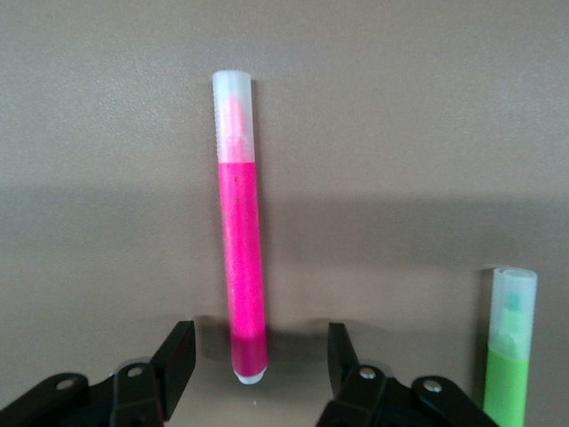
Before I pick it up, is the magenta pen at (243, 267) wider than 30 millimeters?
No
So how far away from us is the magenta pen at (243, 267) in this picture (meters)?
0.143 meters or so.
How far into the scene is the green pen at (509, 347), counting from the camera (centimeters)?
Approximately 14.3 centimeters.
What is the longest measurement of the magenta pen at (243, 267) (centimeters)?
I'd guess 13.1 centimeters.
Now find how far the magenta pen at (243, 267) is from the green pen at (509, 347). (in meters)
They're about 0.117 meters apart.
